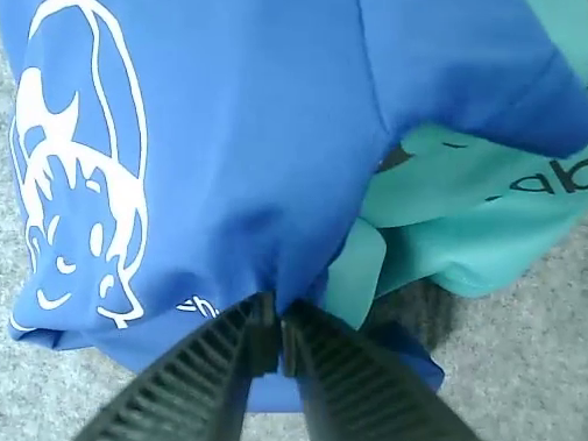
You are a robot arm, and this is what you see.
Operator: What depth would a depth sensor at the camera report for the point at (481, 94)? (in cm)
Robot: 10.0 centimetres.
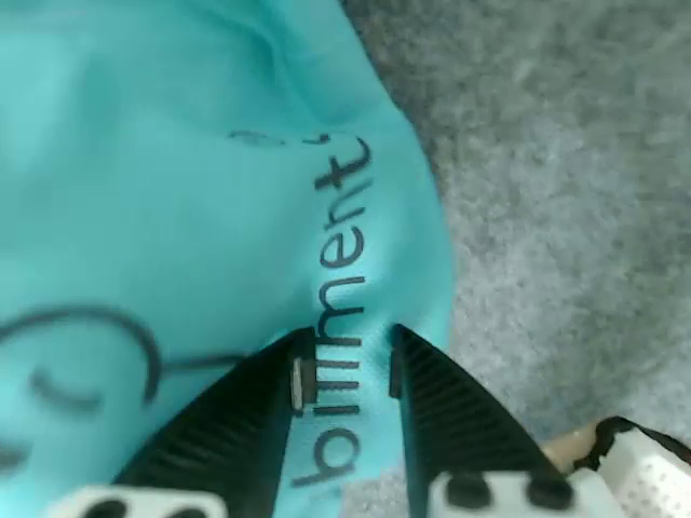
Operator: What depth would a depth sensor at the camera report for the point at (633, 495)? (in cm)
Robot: 21.3 centimetres.
